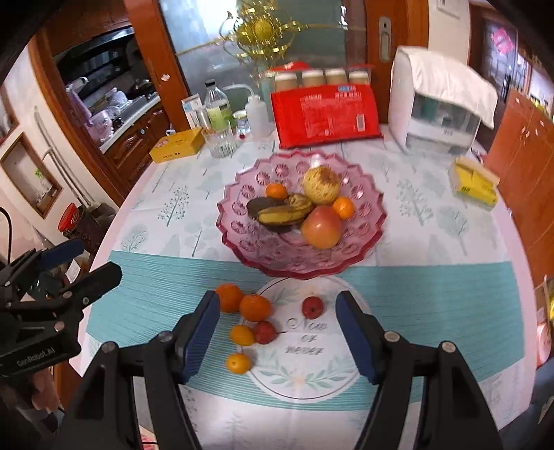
Would you mind estimating how wide the apple located at (x=312, y=305) is? Give it in inches.
1.2
Find the depth of the apple located at (x=312, y=305). Give it in inches.
11.0
Taking depth into account, what's the distance between the white appliance located at (x=418, y=111) and the yellow box located at (x=181, y=144)? Give it in inches.
26.3
